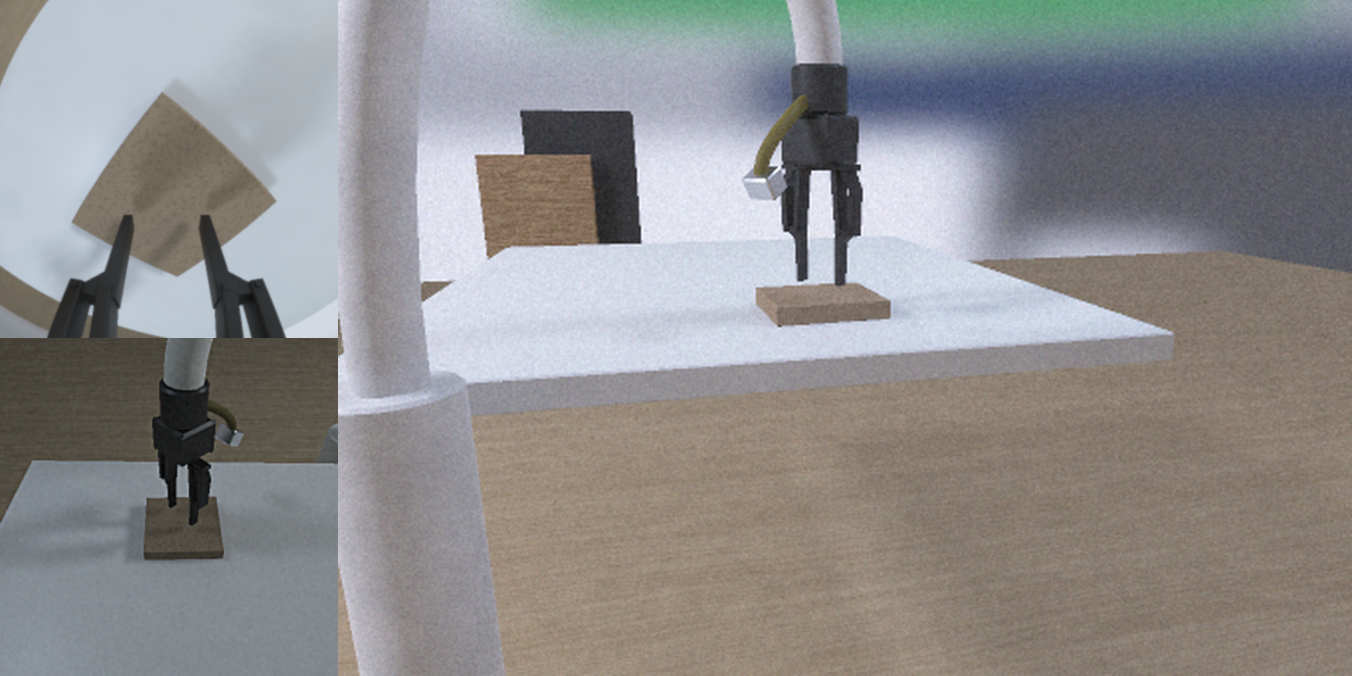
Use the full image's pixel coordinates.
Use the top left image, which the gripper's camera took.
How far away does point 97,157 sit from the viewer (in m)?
0.138

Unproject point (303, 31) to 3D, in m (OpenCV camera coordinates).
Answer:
(0.102, -0.109, 0.095)

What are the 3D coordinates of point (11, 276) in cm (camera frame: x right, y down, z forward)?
(-174.2, 113.7, 135.2)

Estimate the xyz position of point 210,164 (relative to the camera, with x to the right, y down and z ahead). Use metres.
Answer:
(0.027, -0.003, 0.121)

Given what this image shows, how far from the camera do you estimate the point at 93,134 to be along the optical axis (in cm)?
13.1

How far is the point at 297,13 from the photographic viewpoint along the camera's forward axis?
8.9 cm

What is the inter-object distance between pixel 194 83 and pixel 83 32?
0.278ft

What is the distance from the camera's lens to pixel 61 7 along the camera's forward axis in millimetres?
87

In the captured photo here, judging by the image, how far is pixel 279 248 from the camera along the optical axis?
0.627 feet

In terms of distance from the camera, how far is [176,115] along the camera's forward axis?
0.107m

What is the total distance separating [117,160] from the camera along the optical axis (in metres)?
0.118

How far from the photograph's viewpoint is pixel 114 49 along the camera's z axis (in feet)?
0.348

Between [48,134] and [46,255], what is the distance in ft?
0.532

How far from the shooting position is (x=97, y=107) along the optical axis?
0.123 metres

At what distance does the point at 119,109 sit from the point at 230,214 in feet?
0.365

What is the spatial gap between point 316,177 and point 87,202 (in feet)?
0.680

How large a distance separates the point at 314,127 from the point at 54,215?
0.831ft
